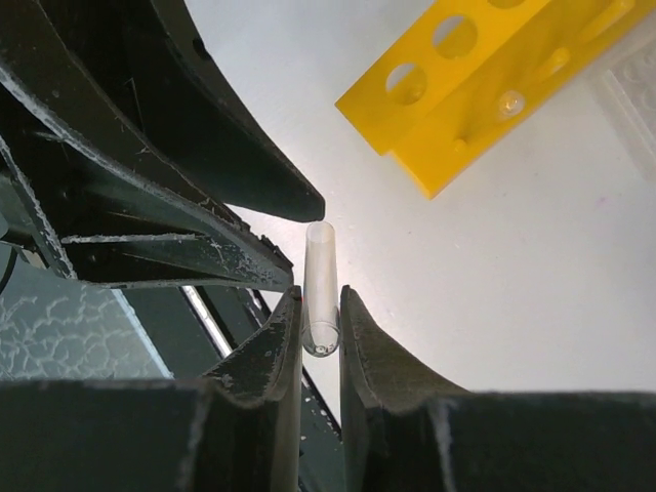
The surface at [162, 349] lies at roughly 409 mm from the camera.
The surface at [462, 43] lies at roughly 218 mm from the camera.
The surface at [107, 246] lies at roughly 164 mm from the camera.
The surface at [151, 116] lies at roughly 177 mm from the camera.
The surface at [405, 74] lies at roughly 230 mm from the camera.
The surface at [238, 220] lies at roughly 149 mm from the camera.
